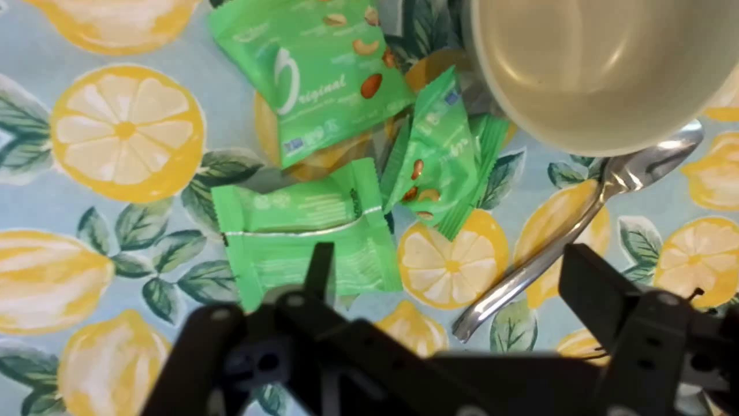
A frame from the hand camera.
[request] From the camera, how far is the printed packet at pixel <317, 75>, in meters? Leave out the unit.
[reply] 0.220
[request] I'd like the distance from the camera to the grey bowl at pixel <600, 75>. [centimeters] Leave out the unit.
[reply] 26.1
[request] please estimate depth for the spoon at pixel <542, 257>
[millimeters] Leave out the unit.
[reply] 292
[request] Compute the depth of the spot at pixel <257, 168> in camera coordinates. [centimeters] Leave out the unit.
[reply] 25.0
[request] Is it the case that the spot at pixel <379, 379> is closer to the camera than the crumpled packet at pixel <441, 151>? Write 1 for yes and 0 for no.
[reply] 1
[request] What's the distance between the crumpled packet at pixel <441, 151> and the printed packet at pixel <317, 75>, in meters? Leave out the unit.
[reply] 0.076
